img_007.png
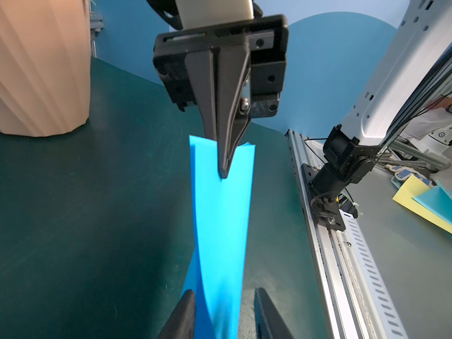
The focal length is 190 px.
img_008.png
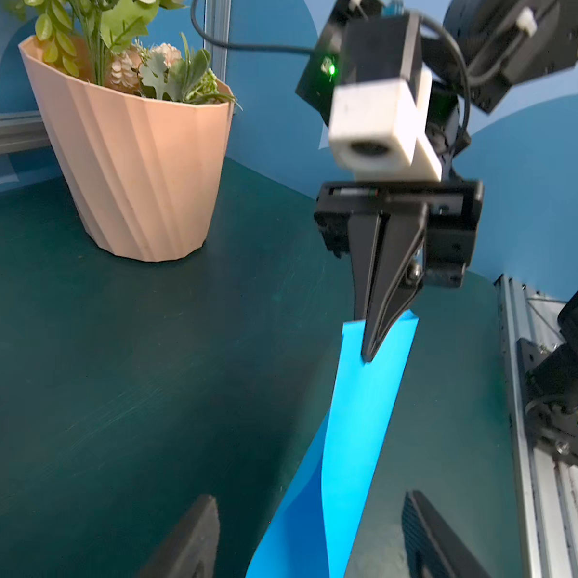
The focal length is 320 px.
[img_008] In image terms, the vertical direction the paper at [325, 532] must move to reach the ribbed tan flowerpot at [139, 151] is up.
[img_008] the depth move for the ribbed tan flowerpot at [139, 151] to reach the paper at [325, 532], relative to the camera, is closer
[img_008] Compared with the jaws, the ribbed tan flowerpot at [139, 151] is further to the left in the image.
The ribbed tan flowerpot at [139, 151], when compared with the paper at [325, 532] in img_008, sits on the left.
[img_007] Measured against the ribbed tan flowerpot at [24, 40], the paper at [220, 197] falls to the right in the image.
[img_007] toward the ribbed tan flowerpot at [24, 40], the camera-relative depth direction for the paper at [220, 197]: farther
